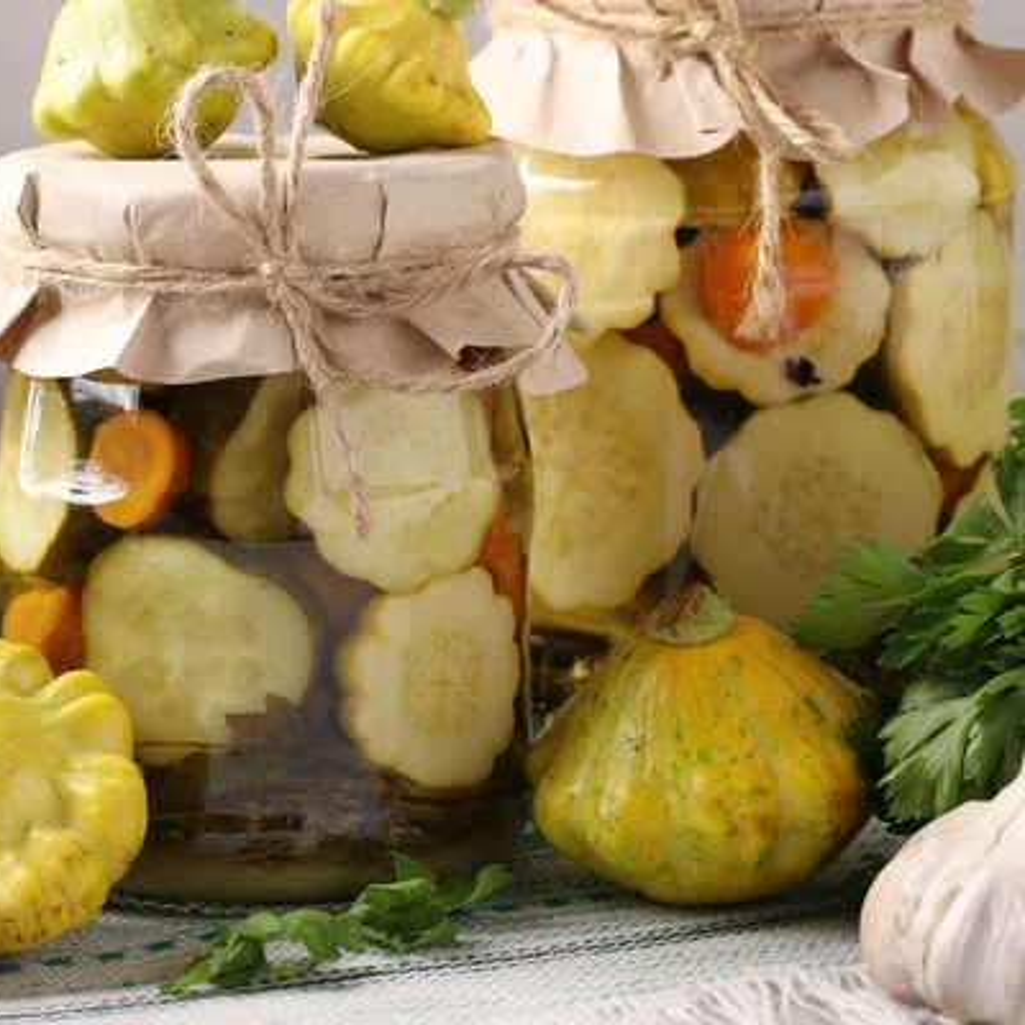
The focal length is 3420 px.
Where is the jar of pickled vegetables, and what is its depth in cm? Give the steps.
Position in the image: (260, 516)
Edges: (162, 162), (377, 875)
Apparent size = sqrt((377 - 162)**2 + (875 - 162)**2) = 745 px
Real size ~ 12.7 cm
Distance = focal length * real size / apparent size = 3420 * 12.7 / 745 = 58.3 cm
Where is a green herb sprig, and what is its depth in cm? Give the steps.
Position in the image: (349, 928)
Edges: (165, 987), (511, 877)
Apparent size = sqrt((511 - 165)**2 + (987 - 877)**2) = 363 px
Real size ~ 6.2 cm
Distance = focal length * real size / apparent size = 3420 * 6.2 / 363 = 58.4 cm
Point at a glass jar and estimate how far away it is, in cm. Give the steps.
Position in the image: (762, 408)
Edges: (531, 608), (998, 142)
Apparent size = sqrt((998 - 531)**2 + (608 - 142)**2) = 660 px
Real size ~ 12.6 cm
Distance = focal length * real size / apparent size = 3420 * 12.6 / 660 = 65.3 cm
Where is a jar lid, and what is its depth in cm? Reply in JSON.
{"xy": [216, 244], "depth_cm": 56.7}
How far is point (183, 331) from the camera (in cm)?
56.9
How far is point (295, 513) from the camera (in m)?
0.578
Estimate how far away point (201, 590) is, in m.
0.579
